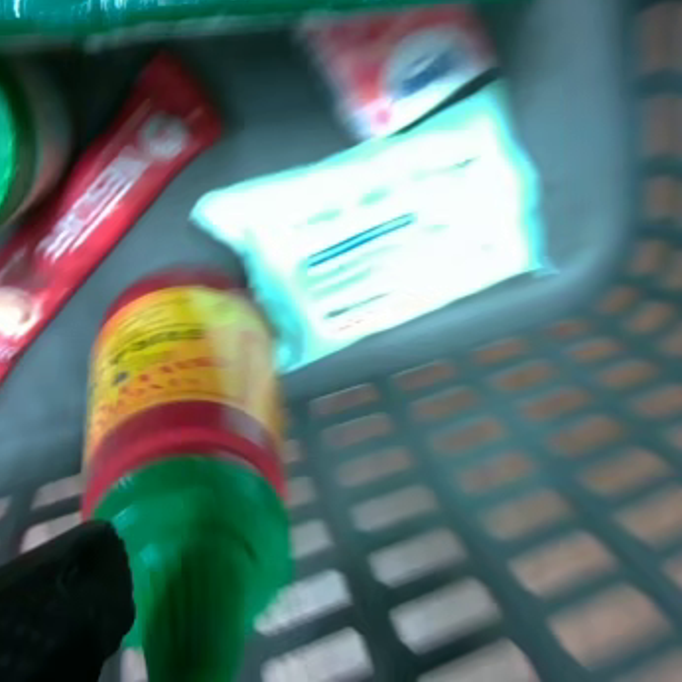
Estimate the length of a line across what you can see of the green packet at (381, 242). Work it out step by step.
Actual span ≈ 7.0 cm
Opposite edges: (346, 152), (412, 318)
Apparent span = sqrt((412 - 346)^2 + (318 - 152)^2) = 179 px
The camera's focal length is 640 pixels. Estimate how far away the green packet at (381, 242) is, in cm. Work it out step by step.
Distance = focal length * actual span / apparent span = 640 * 7.0 / 179 = 25.0 cm
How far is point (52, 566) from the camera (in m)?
0.078
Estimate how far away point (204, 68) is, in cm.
22.9
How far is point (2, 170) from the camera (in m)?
0.150
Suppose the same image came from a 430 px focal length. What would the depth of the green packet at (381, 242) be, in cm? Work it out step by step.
Distance = focal length * actual span / apparent span = 430 * 7.0 / 179 = 16.8 cm
